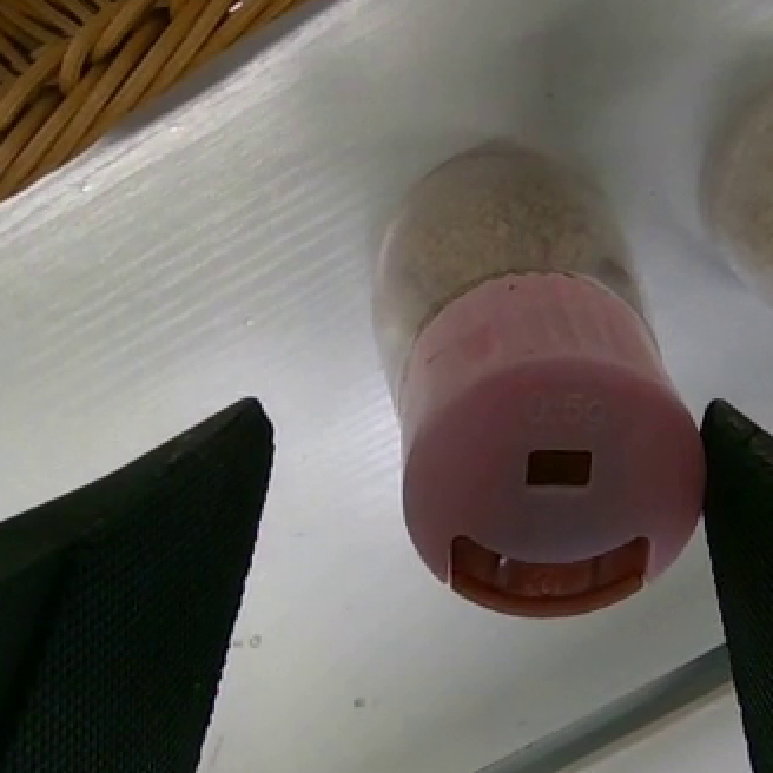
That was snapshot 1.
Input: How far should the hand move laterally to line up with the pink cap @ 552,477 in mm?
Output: right 12 mm
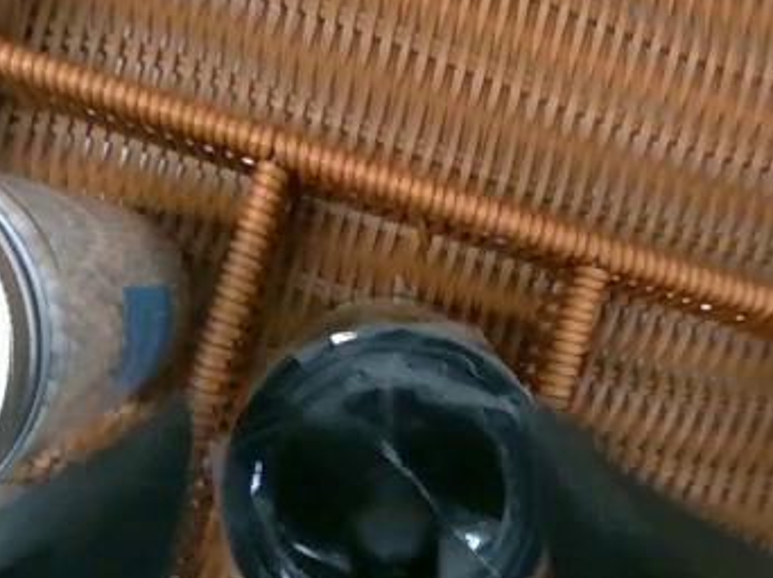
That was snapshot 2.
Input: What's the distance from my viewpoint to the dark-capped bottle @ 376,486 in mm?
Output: 150 mm
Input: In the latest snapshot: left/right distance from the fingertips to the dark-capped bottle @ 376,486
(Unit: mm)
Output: right 3 mm
